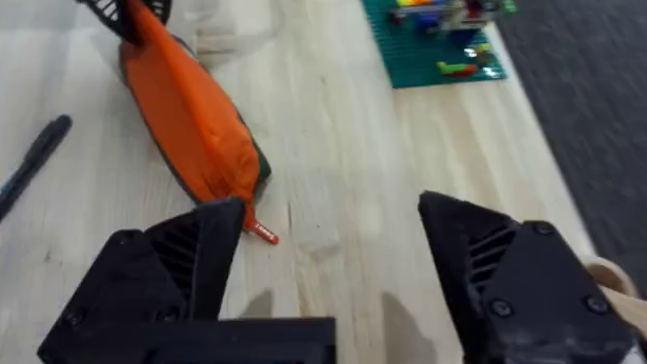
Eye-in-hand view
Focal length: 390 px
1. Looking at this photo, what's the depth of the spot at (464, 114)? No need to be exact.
Roughly 46 centimetres.
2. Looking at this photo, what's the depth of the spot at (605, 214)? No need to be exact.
Roughly 146 centimetres.
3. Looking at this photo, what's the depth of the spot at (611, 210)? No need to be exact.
Roughly 147 centimetres.
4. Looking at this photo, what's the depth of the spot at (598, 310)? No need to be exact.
Roughly 11 centimetres.
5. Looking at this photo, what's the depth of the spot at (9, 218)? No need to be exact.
Roughly 35 centimetres.
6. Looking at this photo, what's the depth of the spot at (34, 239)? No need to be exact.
Roughly 34 centimetres.
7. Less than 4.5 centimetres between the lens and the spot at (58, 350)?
nope
